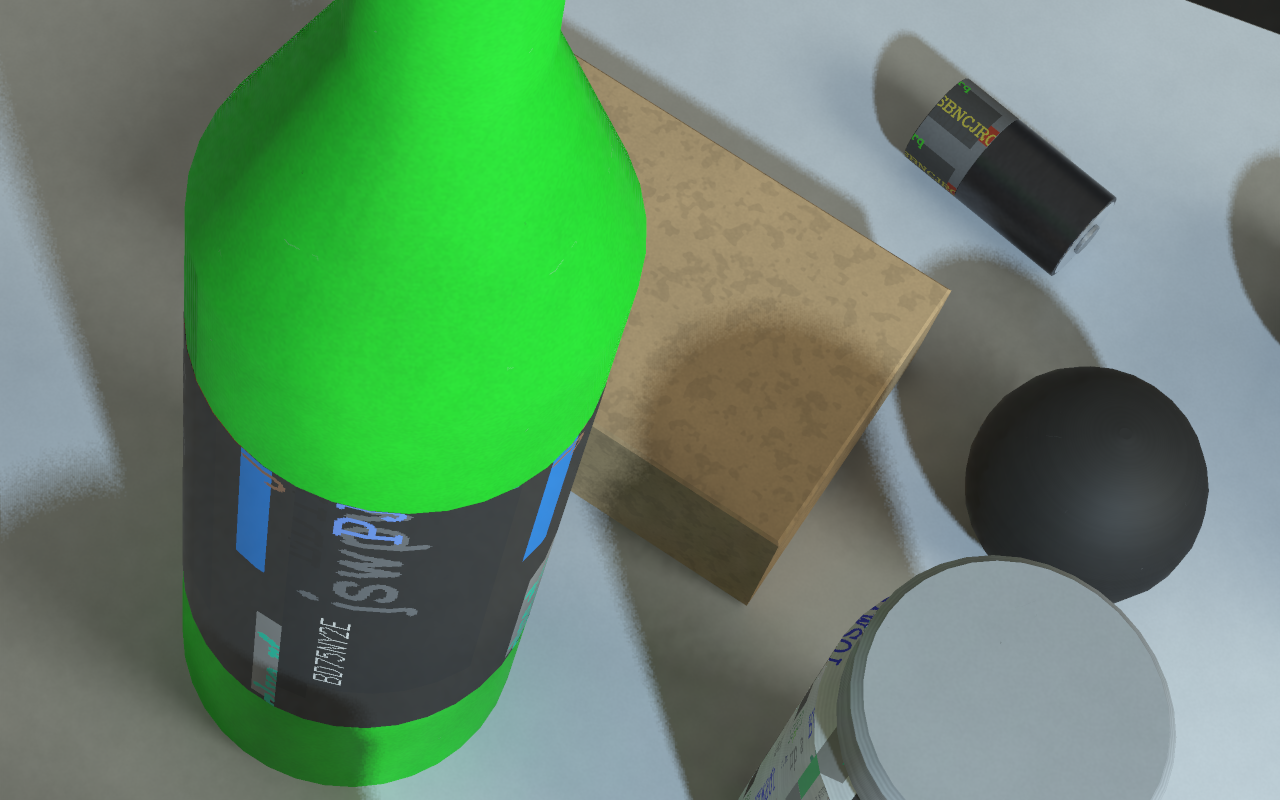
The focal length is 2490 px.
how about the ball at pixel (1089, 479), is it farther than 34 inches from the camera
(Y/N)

N.

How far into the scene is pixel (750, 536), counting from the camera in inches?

22.2 inches.

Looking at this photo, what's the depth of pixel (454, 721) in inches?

21.2 inches.

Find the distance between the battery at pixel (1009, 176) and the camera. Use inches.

24.8 inches.

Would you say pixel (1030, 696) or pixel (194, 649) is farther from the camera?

Pixel (194, 649).

